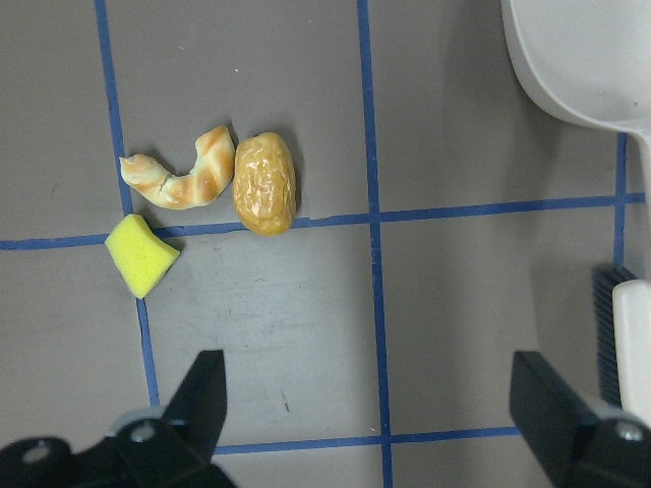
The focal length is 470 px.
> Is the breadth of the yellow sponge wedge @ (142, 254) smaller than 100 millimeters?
Yes.
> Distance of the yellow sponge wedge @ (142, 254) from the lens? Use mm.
430 millimeters.
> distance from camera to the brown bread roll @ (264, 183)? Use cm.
39.6 centimeters.
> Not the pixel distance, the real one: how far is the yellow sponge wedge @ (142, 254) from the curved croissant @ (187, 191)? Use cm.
7.2 centimeters.
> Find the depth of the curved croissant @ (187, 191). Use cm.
42.0 centimeters.
